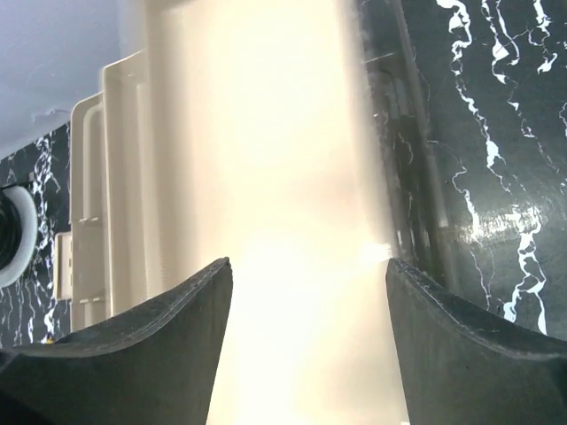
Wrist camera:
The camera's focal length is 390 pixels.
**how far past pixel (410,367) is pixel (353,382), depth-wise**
4.9 in

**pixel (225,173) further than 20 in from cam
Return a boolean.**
false

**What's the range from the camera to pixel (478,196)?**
15.0 in

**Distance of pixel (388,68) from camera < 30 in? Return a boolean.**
true

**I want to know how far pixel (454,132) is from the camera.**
15.8 in

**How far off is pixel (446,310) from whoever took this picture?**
3.5 in

